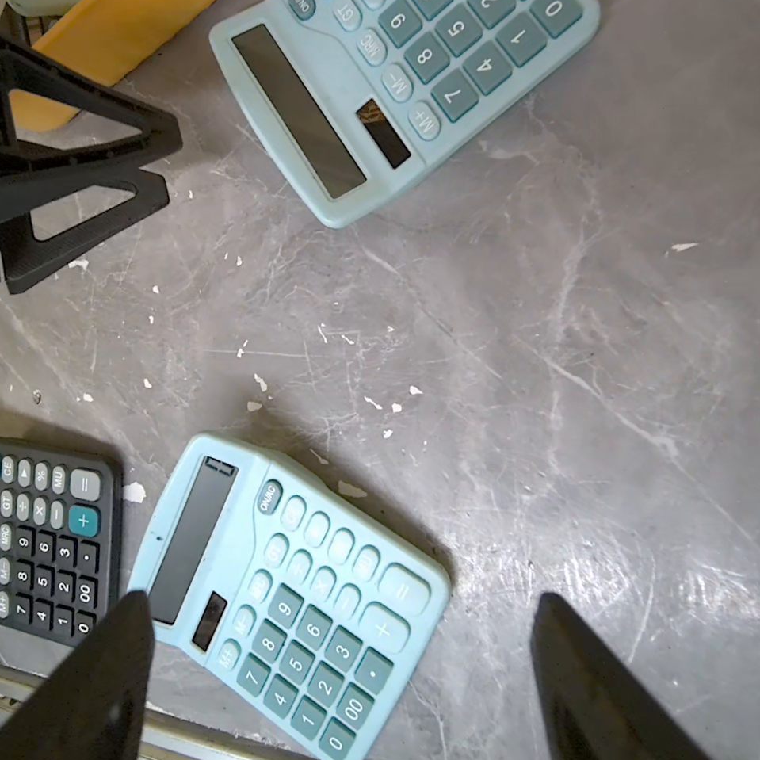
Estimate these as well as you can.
Were the wrist camera rolled upside down about its lens axis, would the light-blue calculator at (293,595) show up to the right or left of the black calculator at (18,519)?
A. right
B. left
B.

To push the light-blue calculator at (293,595) toward the black calculator at (18,519), should I put my hand on the right or left side of the light-blue calculator at (293,595), as seen from the camera?
A. left
B. right
B.

